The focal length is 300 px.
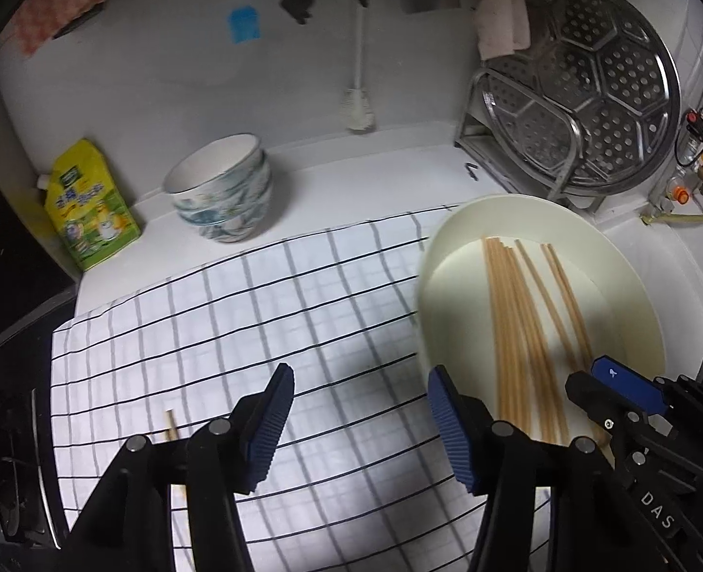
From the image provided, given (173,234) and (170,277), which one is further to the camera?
(173,234)

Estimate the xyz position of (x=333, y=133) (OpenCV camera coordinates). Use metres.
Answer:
(-0.028, -0.227, 0.402)

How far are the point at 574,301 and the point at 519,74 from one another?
31.9 cm

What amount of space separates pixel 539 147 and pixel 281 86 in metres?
0.35

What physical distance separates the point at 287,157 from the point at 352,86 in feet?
0.46

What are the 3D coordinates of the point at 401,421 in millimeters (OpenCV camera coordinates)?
(43, 116, 235)

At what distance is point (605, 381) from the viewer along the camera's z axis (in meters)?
0.12

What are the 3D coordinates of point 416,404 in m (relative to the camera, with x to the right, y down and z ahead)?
(0.057, 0.103, 0.242)

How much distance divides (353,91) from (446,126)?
0.628 feet

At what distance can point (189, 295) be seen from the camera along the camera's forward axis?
0.29 meters

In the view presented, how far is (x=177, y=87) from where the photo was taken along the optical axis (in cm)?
25.8

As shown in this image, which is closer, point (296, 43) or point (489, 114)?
point (296, 43)

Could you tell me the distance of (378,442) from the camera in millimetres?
225

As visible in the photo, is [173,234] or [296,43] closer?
[296,43]

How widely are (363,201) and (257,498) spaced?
35.9 cm

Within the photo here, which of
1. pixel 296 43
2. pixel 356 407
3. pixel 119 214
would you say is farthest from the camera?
pixel 119 214

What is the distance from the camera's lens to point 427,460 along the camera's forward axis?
21.4cm

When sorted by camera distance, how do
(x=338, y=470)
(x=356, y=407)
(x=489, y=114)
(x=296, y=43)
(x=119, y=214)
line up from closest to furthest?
(x=338, y=470), (x=356, y=407), (x=296, y=43), (x=119, y=214), (x=489, y=114)

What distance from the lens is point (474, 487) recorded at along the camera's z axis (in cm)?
6.0

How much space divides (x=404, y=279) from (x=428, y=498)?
21.8 cm

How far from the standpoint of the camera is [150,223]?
1.221 feet

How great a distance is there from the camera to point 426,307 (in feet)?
0.87

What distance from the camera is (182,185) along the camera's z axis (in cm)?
29.0
